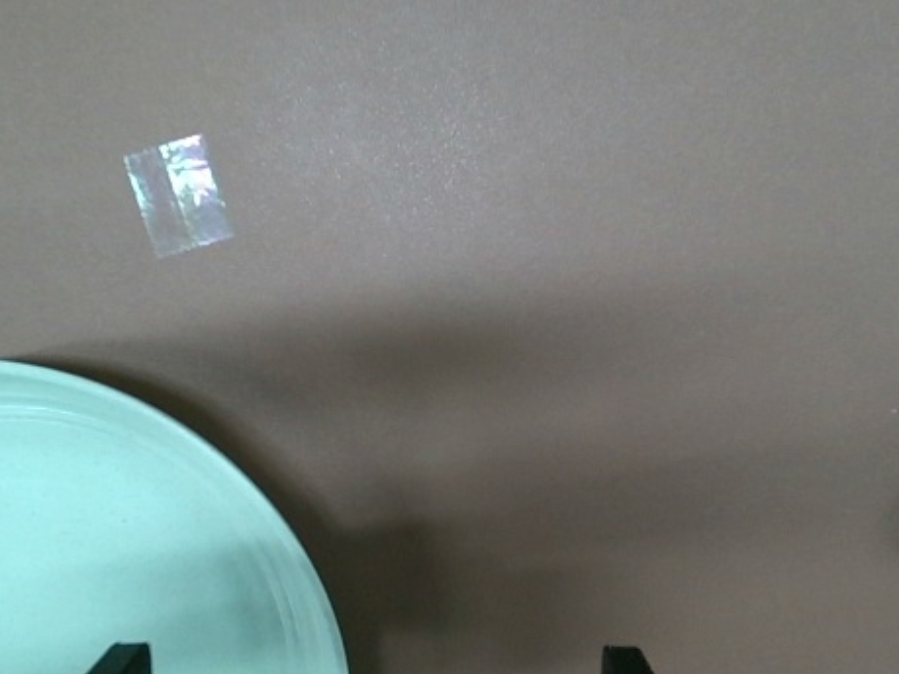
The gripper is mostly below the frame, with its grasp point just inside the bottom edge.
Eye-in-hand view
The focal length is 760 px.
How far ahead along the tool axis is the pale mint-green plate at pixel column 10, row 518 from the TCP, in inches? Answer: 2.5 in
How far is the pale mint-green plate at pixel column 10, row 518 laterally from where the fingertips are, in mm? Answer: left by 114 mm
